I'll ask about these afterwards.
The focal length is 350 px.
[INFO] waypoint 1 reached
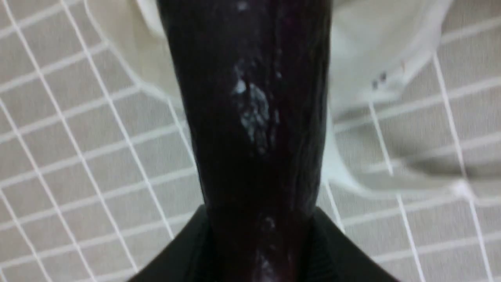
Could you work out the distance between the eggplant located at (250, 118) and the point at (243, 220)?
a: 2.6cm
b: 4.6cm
a: 2.6cm

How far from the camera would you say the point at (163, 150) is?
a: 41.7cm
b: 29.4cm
b: 29.4cm

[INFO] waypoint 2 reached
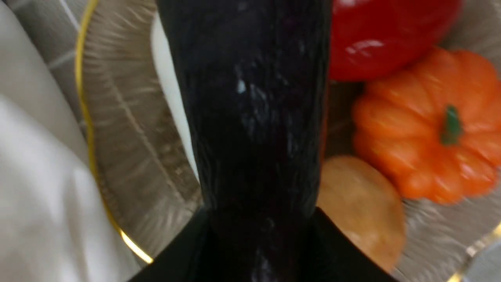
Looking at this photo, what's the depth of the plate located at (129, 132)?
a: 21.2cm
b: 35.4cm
a: 21.2cm

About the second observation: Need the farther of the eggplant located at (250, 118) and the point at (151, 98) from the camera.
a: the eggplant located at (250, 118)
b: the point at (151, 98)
b: the point at (151, 98)

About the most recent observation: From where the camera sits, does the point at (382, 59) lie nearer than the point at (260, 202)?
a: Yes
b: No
b: No

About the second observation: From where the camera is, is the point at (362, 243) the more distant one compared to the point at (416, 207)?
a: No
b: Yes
a: No

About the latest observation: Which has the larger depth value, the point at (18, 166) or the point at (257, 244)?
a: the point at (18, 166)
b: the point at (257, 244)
a: the point at (18, 166)

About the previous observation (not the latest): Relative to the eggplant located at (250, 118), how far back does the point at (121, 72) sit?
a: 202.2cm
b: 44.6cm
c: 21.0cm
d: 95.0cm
c: 21.0cm

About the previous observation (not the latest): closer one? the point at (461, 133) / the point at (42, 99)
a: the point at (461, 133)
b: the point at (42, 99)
a: the point at (461, 133)

